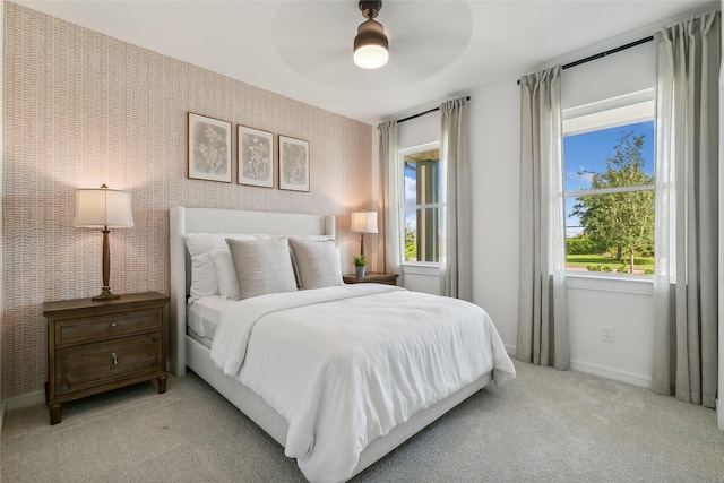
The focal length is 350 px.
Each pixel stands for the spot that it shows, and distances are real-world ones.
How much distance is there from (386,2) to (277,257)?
194 cm

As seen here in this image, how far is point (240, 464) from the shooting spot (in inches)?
67.4

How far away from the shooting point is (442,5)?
7.38ft

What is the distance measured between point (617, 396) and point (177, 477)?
279cm

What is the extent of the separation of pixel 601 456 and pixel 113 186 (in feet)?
11.8

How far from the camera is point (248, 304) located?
2.26 meters

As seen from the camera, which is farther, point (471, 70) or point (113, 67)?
point (471, 70)

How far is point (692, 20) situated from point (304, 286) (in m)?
3.35

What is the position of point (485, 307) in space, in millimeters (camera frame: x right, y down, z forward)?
(1280, 678, 3594)

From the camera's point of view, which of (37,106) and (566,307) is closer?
(37,106)

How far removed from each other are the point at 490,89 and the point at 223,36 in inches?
98.5

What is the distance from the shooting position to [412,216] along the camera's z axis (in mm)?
4504

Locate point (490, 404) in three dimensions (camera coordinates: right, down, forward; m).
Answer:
(0.85, 1.08, 2.31)

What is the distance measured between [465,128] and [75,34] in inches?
133

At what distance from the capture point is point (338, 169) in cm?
436

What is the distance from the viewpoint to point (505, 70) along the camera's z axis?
3.20 meters

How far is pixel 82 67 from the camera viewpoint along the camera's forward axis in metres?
2.55

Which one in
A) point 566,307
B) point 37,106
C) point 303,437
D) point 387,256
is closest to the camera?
point 303,437

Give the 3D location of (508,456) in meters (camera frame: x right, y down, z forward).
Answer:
(0.75, 1.09, 1.77)

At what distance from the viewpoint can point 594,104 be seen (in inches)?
114

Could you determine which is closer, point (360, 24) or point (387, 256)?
point (360, 24)

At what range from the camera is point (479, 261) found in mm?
3646

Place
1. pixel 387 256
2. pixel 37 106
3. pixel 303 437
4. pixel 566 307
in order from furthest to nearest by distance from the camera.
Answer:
pixel 387 256, pixel 566 307, pixel 37 106, pixel 303 437
